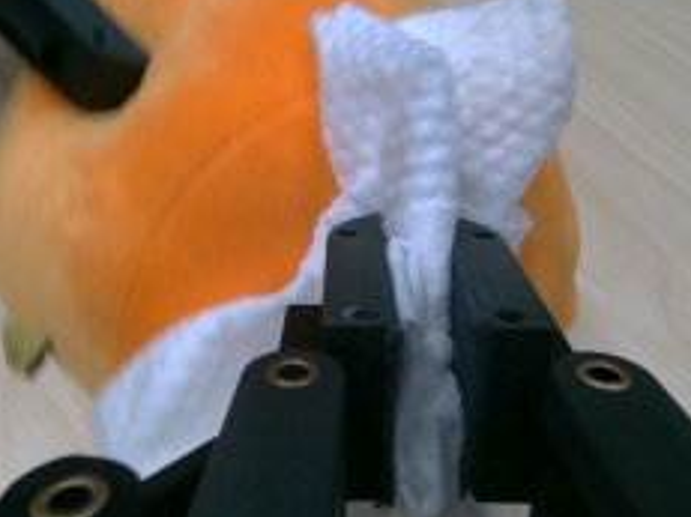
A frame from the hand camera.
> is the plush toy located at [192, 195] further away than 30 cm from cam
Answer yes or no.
No
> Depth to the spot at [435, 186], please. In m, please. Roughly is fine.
It's about 0.09 m away.
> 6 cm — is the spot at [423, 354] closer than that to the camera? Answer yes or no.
No
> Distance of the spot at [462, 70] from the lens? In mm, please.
Roughly 103 mm from the viewpoint.
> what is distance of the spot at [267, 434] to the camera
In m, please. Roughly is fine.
I'd say 0.06 m.
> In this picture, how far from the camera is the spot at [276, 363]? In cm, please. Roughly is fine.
7 cm.
